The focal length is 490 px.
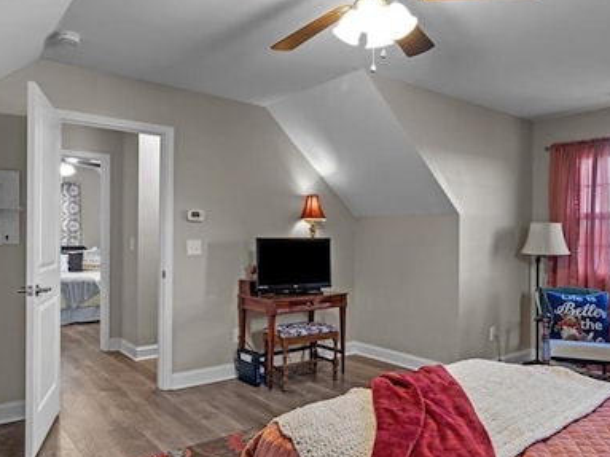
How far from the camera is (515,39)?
3056mm

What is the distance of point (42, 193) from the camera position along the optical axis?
8.97 feet

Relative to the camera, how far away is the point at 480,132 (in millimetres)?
4634

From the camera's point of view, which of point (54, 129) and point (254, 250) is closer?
point (54, 129)

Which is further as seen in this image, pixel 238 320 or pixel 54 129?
pixel 238 320

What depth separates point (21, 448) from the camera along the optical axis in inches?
106

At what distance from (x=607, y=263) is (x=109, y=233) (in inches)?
195

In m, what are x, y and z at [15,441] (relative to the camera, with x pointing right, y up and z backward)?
(-1.73, -1.28, -2.77)

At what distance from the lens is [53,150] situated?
3.08 m

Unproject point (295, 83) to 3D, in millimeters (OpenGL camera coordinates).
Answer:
(-80, 1113, -3895)

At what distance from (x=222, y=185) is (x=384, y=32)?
93.5 inches

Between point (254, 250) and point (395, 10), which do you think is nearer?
point (395, 10)

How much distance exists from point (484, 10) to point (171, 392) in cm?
333

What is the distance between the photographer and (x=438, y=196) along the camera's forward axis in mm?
4386

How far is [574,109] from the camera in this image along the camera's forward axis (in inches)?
182

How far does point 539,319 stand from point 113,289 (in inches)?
167

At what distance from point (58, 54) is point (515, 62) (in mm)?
3035

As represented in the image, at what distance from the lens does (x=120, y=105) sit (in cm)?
365

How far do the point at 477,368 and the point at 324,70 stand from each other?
7.96 feet

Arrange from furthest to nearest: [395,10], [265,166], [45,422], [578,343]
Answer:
1. [265,166]
2. [578,343]
3. [45,422]
4. [395,10]

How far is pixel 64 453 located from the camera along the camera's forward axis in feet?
8.65

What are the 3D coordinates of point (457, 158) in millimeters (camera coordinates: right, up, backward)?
(1341, 604, -4419)

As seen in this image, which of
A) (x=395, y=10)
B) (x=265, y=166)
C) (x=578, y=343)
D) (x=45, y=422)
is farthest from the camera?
(x=265, y=166)
